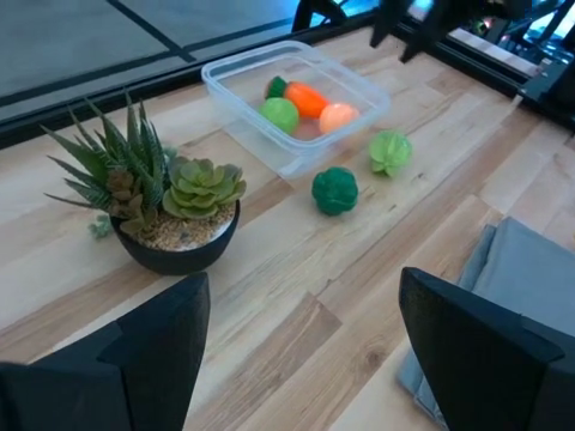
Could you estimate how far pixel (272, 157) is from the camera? Around 42.6 centimetres.
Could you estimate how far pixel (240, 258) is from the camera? Around 35.5 centimetres.
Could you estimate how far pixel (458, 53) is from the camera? Around 72.4 centimetres.
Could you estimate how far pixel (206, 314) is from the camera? Around 10.1 centimetres.
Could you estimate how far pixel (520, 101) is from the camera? Around 65.8 centimetres.
